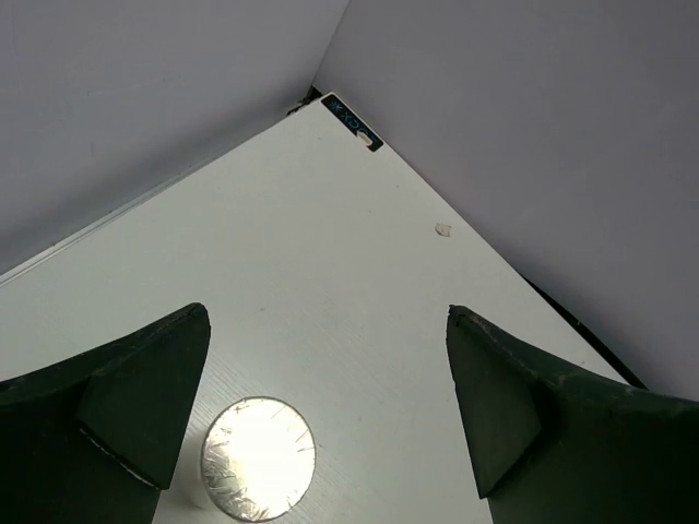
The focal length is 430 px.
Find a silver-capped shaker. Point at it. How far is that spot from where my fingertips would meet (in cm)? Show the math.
Where the fingertips would meet: at (325, 314), depth ≈ 14.9 cm
Silver-capped shaker: at (259, 456), depth ≈ 24.6 cm
Ahead = object depth − fingertip depth = 24.6 − 14.9 = 9.7 cm
Right of the fingertips ≈ -4.2 cm
Down from the fingertips ≈ 9.3 cm
Total distance = √(ahead² + right² + down²) = √(9.7² + (-4.2)² + 9.3²) = 14.1 cm
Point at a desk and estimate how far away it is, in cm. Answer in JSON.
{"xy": [328, 218], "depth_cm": 54.4}
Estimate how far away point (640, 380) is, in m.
0.70
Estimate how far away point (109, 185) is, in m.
0.44
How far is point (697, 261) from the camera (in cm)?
54.0
